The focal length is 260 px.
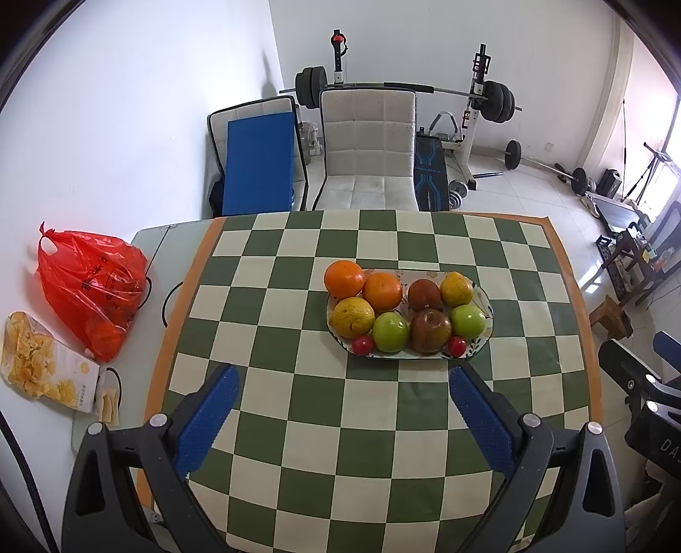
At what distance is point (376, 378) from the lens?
1.218 ft

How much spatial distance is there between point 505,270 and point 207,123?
1.231m

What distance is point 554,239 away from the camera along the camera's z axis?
488mm

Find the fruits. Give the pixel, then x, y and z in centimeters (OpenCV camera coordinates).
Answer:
[430,331], at (11.9, 5.8, 33.9)

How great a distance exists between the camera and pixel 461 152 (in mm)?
1764

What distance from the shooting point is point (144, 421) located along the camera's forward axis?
1.085 feet

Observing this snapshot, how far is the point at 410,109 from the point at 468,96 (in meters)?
0.960

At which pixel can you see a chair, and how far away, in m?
(367,141), 0.978 m

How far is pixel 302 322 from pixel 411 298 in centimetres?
18.0

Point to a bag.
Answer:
(91, 289)

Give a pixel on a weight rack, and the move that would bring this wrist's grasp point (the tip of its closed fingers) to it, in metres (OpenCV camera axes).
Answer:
(478, 85), offset (0.937, -1.441, 1.076)

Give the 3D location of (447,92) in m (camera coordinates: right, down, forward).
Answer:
(0.707, -1.338, 1.293)

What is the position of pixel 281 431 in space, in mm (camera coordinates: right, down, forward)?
(-90, 210, 336)

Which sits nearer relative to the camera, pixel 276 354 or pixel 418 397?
pixel 418 397

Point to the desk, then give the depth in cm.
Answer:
[147, 242], 57.9 cm

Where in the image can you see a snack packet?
(38, 362)

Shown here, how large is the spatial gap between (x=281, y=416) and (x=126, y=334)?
40.5cm

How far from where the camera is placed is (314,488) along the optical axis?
288 mm

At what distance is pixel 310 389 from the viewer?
1.210 ft

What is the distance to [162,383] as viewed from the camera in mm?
375

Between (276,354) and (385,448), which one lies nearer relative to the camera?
(385,448)

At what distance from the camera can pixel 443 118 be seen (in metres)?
1.663

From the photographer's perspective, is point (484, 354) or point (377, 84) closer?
point (484, 354)
